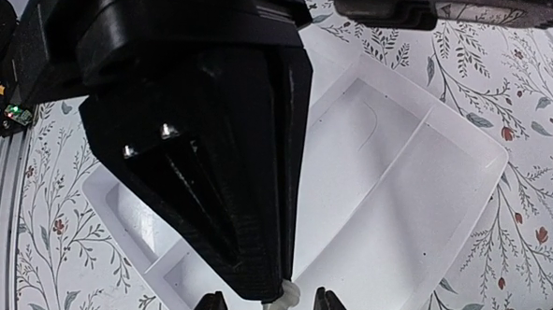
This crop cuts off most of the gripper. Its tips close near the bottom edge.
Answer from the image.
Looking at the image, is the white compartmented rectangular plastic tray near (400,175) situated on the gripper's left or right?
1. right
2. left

1. right

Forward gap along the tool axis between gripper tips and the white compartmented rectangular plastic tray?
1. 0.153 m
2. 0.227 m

1. 0.153 m

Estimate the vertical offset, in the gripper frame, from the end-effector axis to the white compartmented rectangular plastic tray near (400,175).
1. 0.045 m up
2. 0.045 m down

2. 0.045 m down

